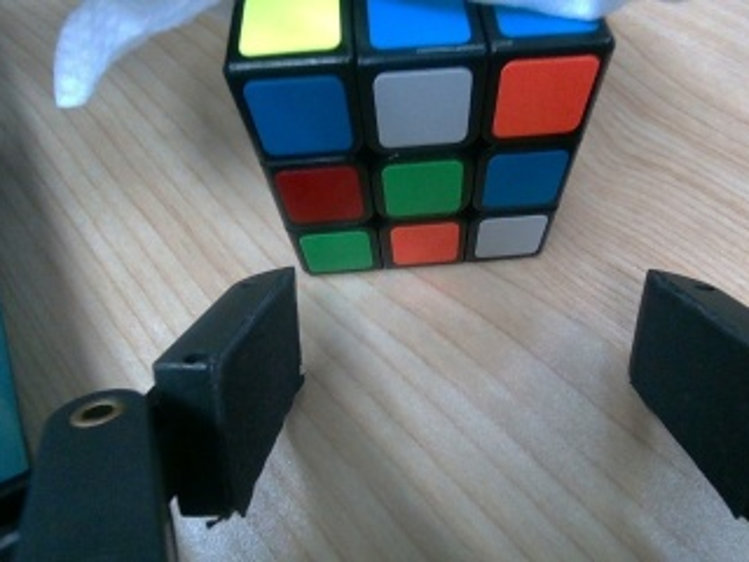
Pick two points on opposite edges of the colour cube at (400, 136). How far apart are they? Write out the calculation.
Real size ≈ 5.2 cm
Endpoints: (251, 136), (581, 136)
Size in the image = 581 - 251 = 330 px
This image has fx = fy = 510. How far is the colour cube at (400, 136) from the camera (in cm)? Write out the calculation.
Distance = focal length · real size / size in the image = 510 · 5.2 / 330 = 8.0 cm
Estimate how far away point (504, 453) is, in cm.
9.7
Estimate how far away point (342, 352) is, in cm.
10.8
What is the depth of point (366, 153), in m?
0.09
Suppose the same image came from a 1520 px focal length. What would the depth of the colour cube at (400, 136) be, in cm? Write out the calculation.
Distance = focal length · real size / size in the image = 1520 · 5.2 / 330 = 24.0 cm
